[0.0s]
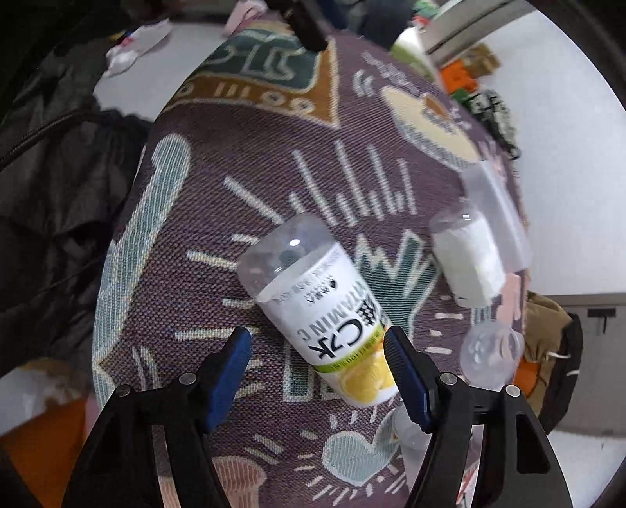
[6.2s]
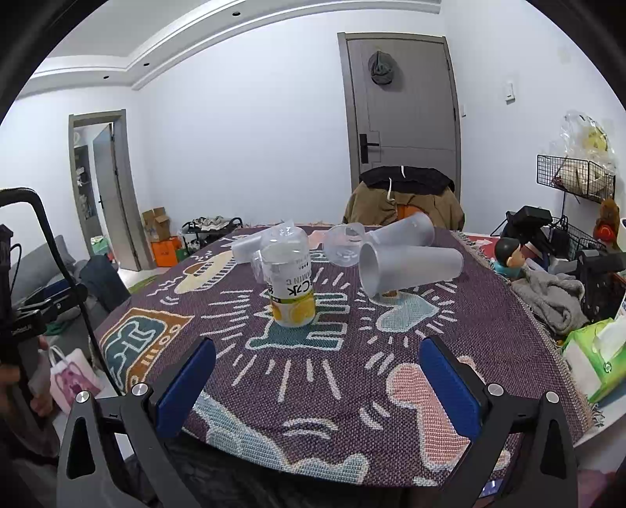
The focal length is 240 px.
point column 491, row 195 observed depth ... 110.0cm
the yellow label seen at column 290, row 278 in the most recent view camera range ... 29.6cm
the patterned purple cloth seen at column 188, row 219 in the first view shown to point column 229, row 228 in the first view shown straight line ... 3.2cm
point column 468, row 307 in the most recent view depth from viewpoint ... 32.3cm
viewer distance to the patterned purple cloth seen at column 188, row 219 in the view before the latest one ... 15.4cm
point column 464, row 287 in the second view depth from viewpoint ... 37.6cm
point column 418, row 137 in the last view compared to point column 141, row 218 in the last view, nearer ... Point column 418, row 137 in the last view
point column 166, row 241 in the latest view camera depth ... 240.4cm
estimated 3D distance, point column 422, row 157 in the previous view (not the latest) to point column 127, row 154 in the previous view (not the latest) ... 31.4cm
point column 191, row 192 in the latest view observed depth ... 219.3cm
